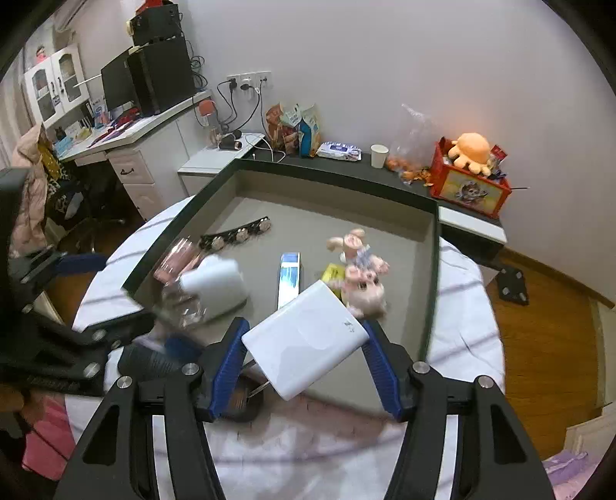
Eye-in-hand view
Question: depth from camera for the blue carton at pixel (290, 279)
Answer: ~23.5 cm

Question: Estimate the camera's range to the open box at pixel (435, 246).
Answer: ~21.3 cm

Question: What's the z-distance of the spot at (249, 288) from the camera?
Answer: ~25.0 cm

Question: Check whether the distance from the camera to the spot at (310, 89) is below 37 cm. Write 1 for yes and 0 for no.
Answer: 0

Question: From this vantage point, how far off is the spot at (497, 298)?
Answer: ~95.4 cm

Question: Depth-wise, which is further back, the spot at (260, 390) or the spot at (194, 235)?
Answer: The spot at (194, 235)

